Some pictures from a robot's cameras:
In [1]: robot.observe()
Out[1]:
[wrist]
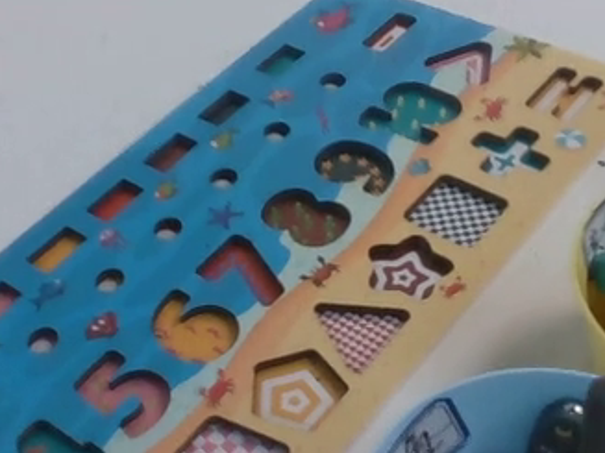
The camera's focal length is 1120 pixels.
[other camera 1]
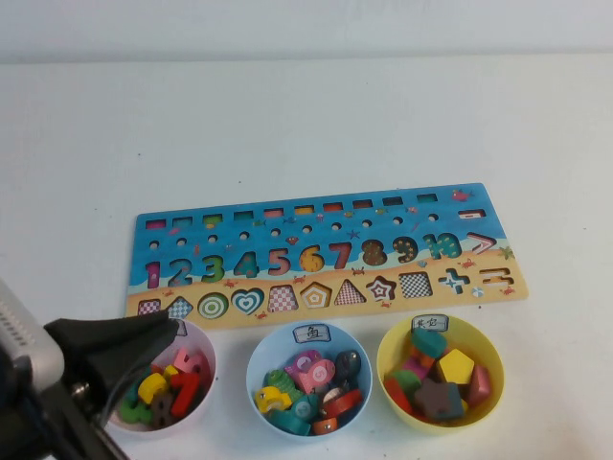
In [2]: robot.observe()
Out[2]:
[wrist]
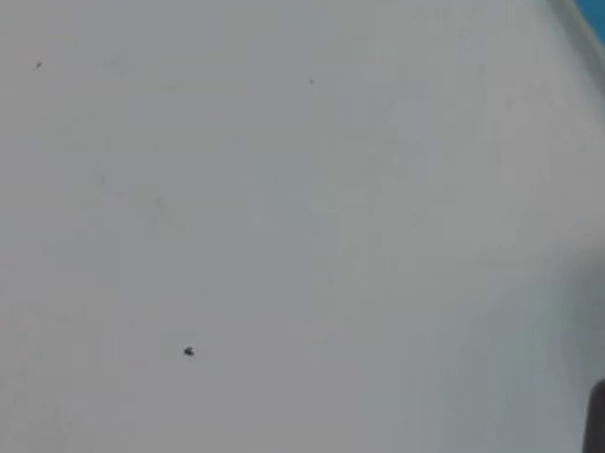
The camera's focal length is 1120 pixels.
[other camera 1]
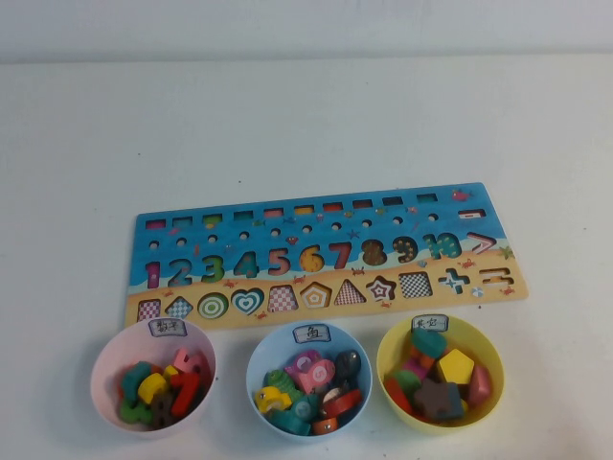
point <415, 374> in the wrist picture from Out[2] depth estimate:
0.268 metres
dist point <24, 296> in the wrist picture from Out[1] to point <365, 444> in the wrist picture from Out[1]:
0.155 metres
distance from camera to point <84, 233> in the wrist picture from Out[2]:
0.316 metres
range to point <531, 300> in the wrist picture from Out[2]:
0.282 metres
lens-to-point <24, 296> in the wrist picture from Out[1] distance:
0.454 metres
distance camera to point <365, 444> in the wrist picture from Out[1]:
0.395 metres
